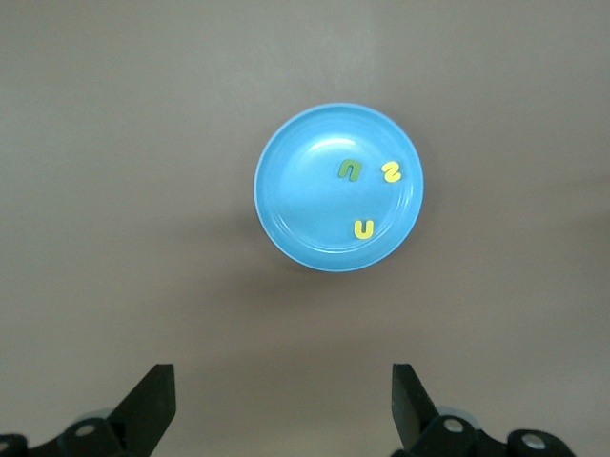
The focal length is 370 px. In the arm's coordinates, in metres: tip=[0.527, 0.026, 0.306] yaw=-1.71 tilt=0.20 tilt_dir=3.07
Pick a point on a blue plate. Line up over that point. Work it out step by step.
Blue plate: at (296, 214)
Where the gripper would land: (295, 215)
Error right in the picture: about 0.002 m
Error up in the picture: about 0.001 m
Picture right, in the arm's axes = (cos(yaw), sin(yaw)) = (cos(-1.71), sin(-1.71)) = (-0.139, -0.990)
Picture up, in the arm's axes = (-sin(yaw), cos(yaw)) = (0.990, -0.139)
Move = error right * picture right + error up * picture up = 0.002 * (-0.139, -0.990) + 0.001 * (0.990, -0.139) = (0.001, -0.002) m
New position = tip + move = (0.527, 0.026) + (0.001, -0.002) = (0.528, 0.024) m
Length of the move = sqrt(0.001^2 + (-0.002)^2) = 0.002 m
Already lined up (within 0.02 m)? 0.002 < 0.02, so yes
